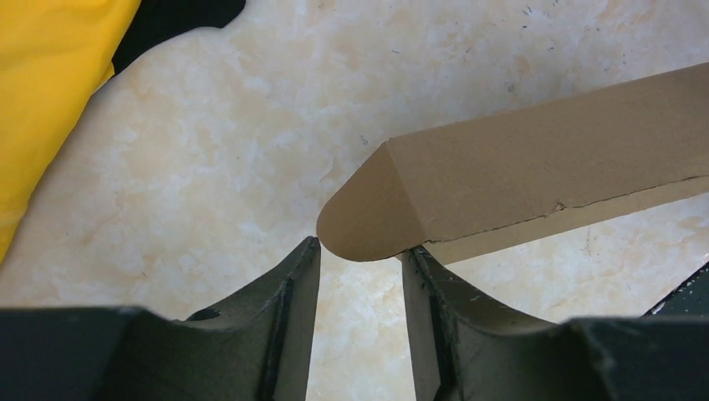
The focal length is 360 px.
The arm's lateral step to align the jaws with the cardboard located at 471,187 is five centimetres right.
